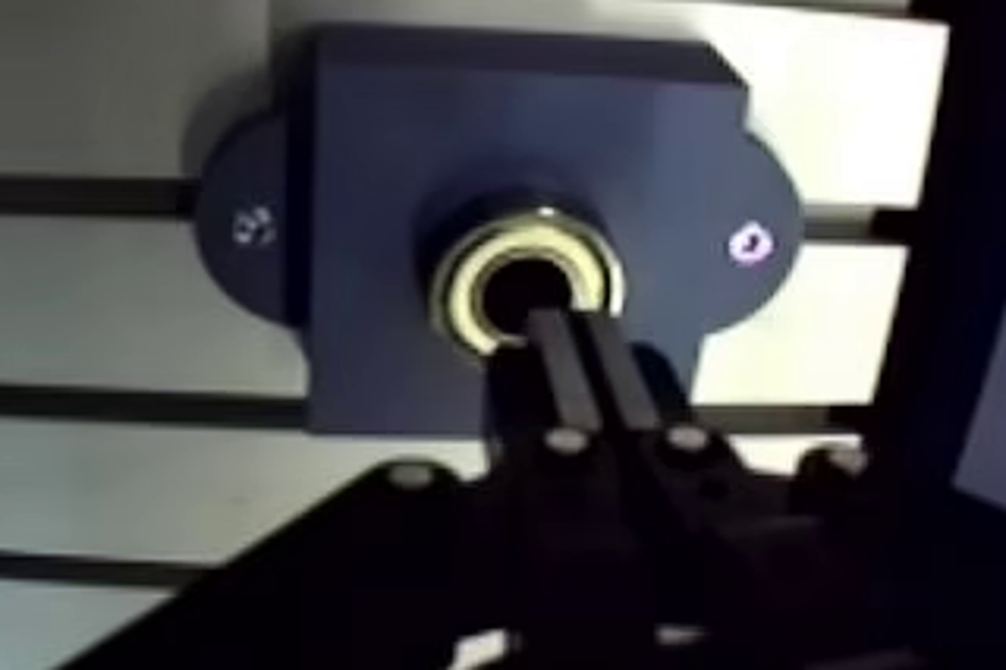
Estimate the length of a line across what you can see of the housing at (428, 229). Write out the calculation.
Real size ~ 11.8 cm
Edges: (193, 229), (803, 229)
Size in pixels = 803 - 193 = 610 px
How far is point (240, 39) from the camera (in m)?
0.221
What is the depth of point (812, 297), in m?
0.246
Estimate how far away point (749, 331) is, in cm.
24.9
